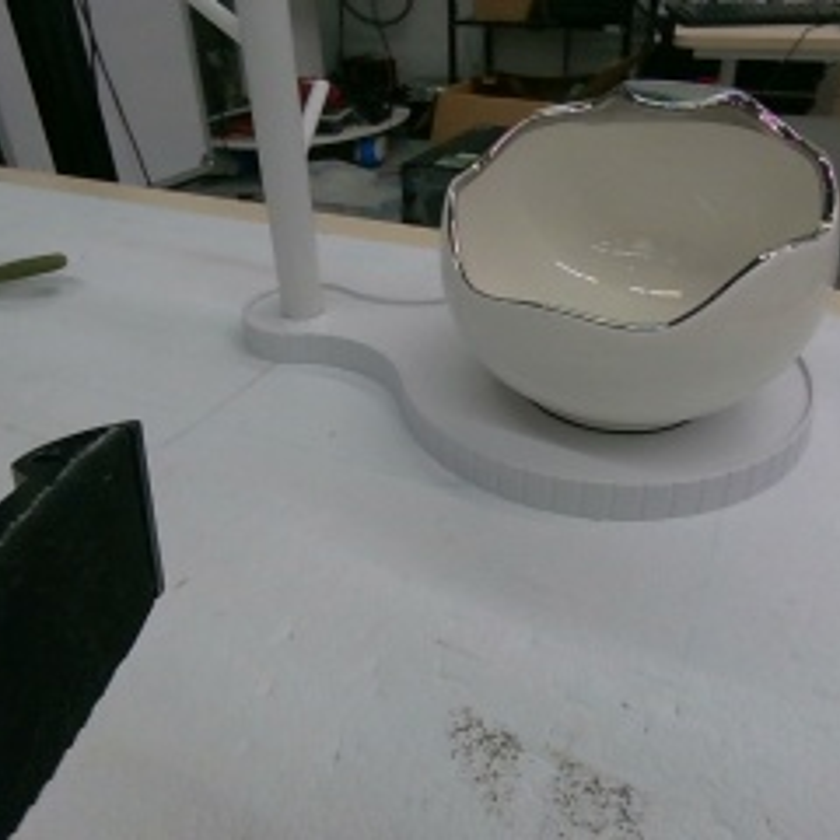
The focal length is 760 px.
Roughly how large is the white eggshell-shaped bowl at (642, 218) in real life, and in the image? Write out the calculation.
Real size ≈ 12.5 cm
Edges: (442, 255), (838, 255)
Apparent size = 838 - 442 = 396 px
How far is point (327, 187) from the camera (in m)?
2.693
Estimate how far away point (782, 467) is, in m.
0.272
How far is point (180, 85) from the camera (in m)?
2.296
